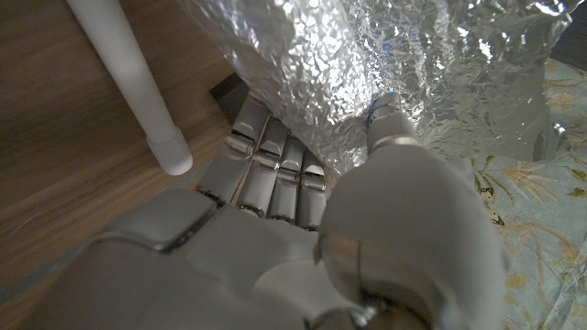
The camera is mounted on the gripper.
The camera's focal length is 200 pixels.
* **camera-to-white rod seen at [128, 82] distance:** 16 cm
* **measured distance the white rod seen at [128, 82] to the spot at pixel [196, 165]:** 14 cm
* **camera depth of the spot at pixel [196, 165]:** 29 cm
* **range to the spot at pixel [90, 185]:** 22 cm
